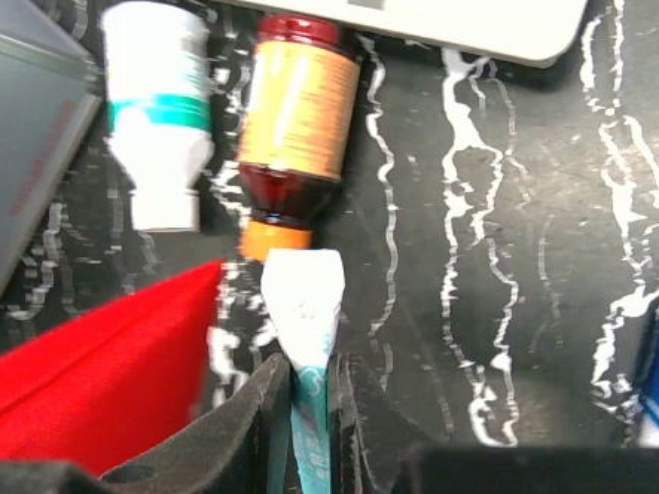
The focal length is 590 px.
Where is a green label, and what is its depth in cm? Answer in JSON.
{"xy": [180, 110], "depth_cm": 26.3}
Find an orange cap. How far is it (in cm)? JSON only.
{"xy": [259, 237], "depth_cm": 24.9}
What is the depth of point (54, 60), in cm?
28.1
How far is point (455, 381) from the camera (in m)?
0.256
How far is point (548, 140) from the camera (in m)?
0.235
